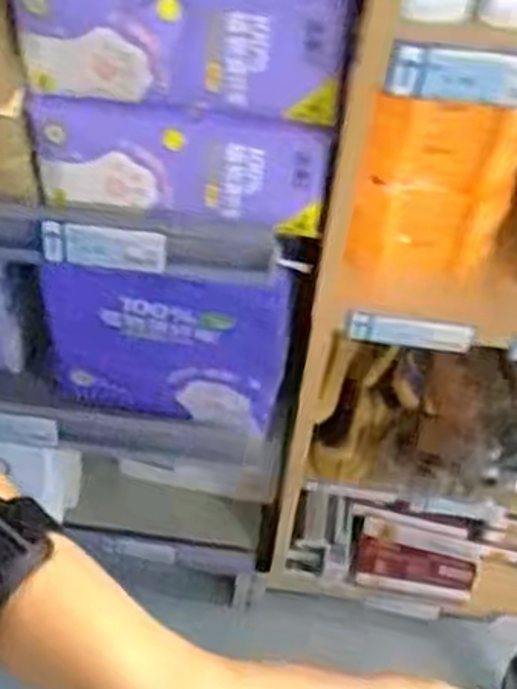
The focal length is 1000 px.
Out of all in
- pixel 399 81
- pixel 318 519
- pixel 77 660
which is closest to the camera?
pixel 77 660

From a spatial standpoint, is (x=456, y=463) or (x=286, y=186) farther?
(x=456, y=463)

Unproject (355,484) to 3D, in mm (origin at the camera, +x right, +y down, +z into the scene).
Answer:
(101, 149, 1073)

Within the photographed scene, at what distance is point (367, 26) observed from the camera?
585mm

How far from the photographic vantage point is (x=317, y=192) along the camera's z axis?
70.6 centimetres

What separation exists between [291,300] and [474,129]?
0.655ft

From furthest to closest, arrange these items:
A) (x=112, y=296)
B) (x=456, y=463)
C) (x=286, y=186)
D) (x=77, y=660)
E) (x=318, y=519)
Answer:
(x=318, y=519)
(x=456, y=463)
(x=112, y=296)
(x=286, y=186)
(x=77, y=660)

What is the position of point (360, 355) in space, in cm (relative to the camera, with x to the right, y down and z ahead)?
(10.2, 1.3, 104.4)

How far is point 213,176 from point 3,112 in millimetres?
150

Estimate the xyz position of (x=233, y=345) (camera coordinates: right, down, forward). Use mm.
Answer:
(-23, 1, 886)

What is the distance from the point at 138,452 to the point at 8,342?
177 millimetres

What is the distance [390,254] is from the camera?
799mm

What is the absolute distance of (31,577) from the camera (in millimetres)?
367

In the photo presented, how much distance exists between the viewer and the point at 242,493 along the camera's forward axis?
4.344ft

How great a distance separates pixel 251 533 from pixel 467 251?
2.092 ft

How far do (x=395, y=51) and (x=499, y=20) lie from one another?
0.059 meters

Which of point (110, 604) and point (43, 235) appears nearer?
point (110, 604)

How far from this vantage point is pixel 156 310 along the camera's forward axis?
0.869m

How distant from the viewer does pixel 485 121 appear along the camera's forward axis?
710mm

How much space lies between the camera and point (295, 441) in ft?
3.152

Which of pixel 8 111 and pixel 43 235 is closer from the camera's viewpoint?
pixel 8 111

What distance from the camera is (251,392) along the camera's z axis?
36.90 inches

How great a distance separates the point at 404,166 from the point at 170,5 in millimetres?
222
